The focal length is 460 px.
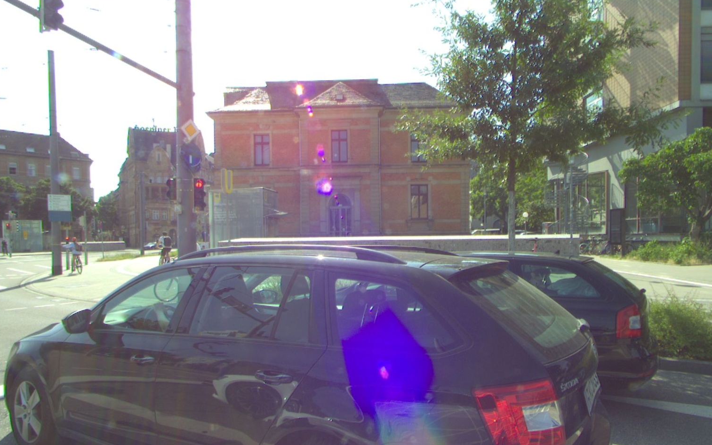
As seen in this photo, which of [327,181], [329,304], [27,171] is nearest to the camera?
[329,304]

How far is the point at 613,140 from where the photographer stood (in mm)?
6590

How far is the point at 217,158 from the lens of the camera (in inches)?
1441

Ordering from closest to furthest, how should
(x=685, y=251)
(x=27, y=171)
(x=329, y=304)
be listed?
1. (x=329, y=304)
2. (x=685, y=251)
3. (x=27, y=171)

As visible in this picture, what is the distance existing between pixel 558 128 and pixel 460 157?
5.71 feet

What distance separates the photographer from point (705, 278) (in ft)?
50.5

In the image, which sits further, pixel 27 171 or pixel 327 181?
pixel 27 171

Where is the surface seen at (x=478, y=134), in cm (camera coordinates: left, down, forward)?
(-188, -129, 719)

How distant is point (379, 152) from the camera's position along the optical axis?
35.7 metres

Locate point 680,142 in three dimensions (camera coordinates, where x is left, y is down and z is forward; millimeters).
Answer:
(-15331, -3595, 22318)

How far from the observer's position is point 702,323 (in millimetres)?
6008

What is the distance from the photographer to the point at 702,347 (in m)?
5.92

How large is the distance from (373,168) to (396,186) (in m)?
2.34

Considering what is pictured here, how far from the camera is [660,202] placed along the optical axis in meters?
25.8

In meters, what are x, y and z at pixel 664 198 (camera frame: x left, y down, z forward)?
(-15.12, -1.12, 23.03)

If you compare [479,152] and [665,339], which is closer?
[665,339]

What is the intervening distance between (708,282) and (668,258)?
763cm

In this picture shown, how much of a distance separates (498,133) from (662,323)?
346 cm

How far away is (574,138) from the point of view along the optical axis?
21.8 feet

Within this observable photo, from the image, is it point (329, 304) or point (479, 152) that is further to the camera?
point (479, 152)

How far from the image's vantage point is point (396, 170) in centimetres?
3626

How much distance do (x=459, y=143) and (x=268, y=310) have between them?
5.14 meters

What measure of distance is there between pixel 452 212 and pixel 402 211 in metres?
3.85
